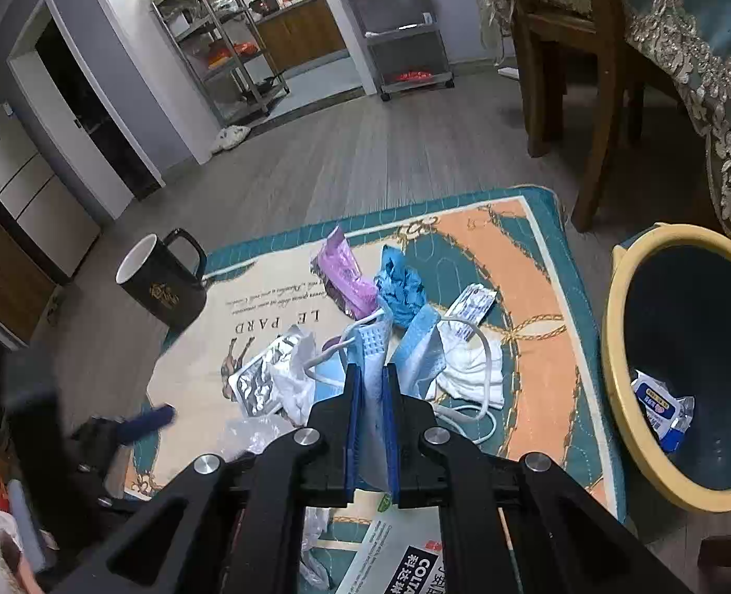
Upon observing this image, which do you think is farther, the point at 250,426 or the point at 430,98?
the point at 430,98

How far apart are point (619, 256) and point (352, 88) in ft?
6.110

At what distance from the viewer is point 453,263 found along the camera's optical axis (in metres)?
0.305

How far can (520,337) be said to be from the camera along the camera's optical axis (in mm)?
236

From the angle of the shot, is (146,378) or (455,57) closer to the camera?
(146,378)

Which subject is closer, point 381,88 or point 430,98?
point 430,98

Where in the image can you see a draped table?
(730, 76)

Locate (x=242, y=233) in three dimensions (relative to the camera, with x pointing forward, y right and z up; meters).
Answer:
(0.955, -0.390, 0.200)

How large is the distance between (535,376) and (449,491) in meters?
0.188

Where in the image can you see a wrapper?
[659,410]

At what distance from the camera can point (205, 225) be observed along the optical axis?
111.8 centimetres

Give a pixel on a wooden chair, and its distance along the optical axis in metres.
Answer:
(608, 87), 0.296 metres

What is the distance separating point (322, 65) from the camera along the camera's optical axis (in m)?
2.610

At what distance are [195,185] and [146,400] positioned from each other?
1533 millimetres

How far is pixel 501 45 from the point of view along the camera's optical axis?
2.021 feet

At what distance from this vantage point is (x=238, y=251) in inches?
17.42

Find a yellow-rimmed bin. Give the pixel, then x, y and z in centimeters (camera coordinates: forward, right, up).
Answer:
[610,374], at (16.5, 16.4, -5.2)

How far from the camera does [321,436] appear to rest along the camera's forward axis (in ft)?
0.254

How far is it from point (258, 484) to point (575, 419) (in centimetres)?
21.6

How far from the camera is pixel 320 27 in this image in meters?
2.314

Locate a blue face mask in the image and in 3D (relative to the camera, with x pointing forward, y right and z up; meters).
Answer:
(375, 342), at (0.125, 0.004, -0.018)

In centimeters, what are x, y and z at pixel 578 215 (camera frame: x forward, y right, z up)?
(52.8, 42.7, 16.5)
